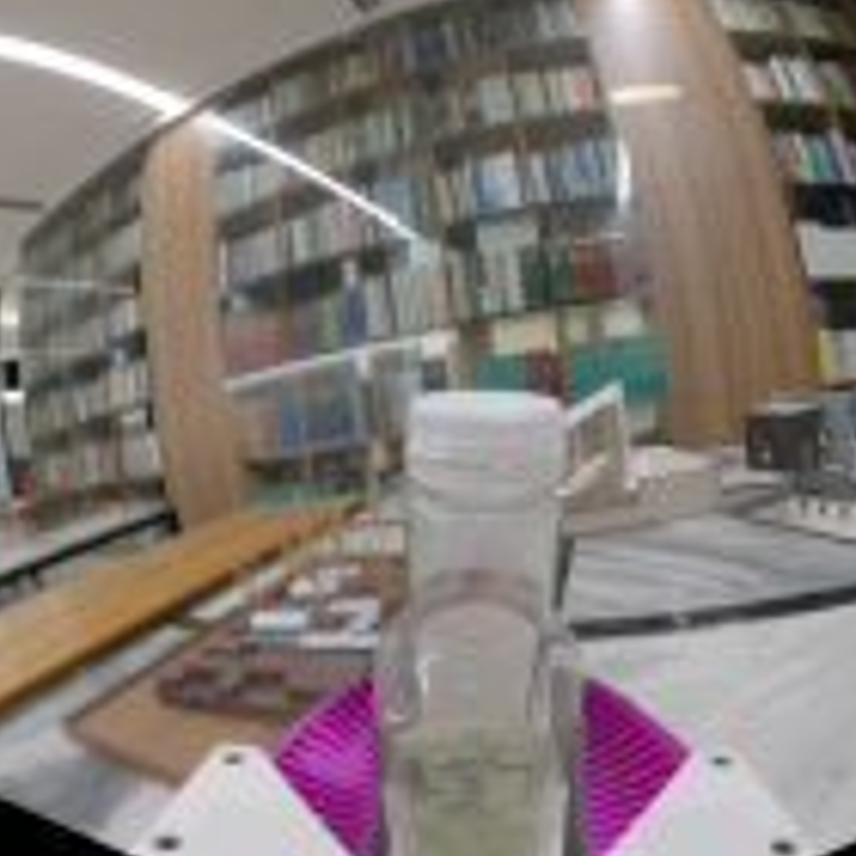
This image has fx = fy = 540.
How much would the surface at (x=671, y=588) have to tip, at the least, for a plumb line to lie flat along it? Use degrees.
90

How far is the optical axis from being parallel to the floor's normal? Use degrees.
87

